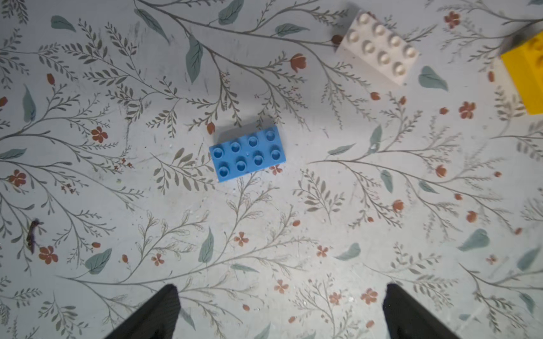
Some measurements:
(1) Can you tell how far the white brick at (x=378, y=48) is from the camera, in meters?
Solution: Depth: 0.185 m.
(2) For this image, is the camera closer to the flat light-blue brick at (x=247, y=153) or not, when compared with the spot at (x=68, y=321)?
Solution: Yes
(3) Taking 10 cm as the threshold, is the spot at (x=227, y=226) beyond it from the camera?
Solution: Yes
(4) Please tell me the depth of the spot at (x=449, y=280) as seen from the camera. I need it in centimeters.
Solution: Looks like 21.5 cm.
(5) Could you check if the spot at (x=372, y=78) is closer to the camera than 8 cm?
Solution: No
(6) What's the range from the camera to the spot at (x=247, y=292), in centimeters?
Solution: About 22.1 cm.
